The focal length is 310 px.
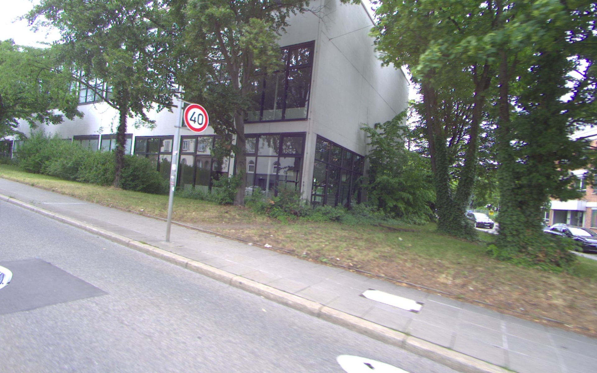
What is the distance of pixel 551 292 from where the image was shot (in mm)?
5227

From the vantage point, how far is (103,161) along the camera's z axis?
16.3 meters

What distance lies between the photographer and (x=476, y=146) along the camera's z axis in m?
11.7

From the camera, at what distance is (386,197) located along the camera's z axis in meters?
17.7

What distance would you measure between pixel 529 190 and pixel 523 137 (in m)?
1.31

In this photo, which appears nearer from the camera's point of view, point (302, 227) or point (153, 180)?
point (302, 227)

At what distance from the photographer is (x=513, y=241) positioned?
7.43 m

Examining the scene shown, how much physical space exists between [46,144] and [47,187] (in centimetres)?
1015

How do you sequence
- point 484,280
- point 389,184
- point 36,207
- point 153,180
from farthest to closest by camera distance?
point 389,184, point 153,180, point 36,207, point 484,280

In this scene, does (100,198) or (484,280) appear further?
(100,198)

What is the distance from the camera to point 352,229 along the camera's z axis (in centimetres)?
1054

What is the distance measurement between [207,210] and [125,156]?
8562 millimetres

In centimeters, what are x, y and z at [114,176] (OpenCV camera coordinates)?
(-944, -93, 1566)

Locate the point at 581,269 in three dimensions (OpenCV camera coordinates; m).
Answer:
(7.50, 1.92, 8.17)

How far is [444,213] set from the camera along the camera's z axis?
12.8m

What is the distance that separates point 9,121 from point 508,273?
125 ft

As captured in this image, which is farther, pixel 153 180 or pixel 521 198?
pixel 153 180

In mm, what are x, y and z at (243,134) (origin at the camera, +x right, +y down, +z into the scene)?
(-2355, -2443, 12839)

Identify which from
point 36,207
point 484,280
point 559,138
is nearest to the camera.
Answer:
point 484,280

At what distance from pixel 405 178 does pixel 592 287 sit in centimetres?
1256

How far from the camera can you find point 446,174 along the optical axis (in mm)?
12601

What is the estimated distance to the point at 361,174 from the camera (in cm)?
2280

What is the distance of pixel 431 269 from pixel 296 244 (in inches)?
115
